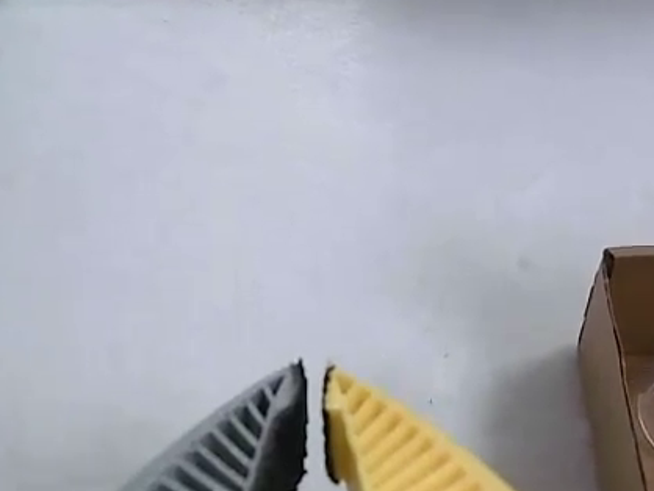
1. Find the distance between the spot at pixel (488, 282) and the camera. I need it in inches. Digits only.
10.6
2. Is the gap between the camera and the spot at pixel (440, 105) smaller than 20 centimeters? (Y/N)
N.
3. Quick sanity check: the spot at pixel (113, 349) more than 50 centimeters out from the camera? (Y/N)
N.
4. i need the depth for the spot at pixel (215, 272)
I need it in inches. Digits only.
11.3
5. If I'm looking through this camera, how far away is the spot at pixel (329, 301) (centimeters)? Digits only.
27.1
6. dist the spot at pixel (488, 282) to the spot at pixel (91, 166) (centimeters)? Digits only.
19.3
